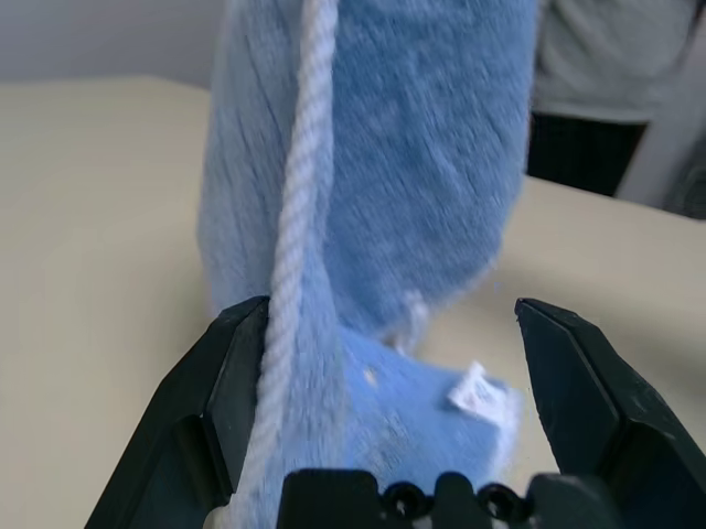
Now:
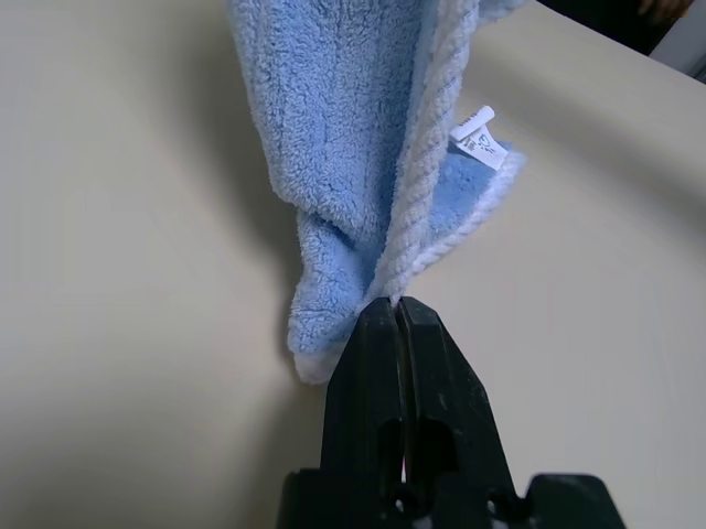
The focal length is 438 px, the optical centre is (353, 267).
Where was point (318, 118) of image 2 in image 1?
hidden
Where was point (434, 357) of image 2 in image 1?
on the gripper
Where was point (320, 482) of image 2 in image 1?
on the gripper
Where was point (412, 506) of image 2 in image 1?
on the gripper
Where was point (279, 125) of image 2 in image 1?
hidden
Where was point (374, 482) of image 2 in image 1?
on the gripper
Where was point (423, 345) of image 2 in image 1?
on the gripper
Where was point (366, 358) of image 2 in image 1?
on the gripper
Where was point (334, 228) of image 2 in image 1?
out of view
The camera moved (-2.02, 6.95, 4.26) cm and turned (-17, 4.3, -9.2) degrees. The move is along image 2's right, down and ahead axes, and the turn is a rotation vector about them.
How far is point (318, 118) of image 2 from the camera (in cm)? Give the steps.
Match in image 1: hidden, so can't triangulate
Depth ≈ 13.2 cm
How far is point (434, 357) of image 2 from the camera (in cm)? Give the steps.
Match in image 1: it moves with the camera, so can't triangulate
Depth ≈ 9.2 cm
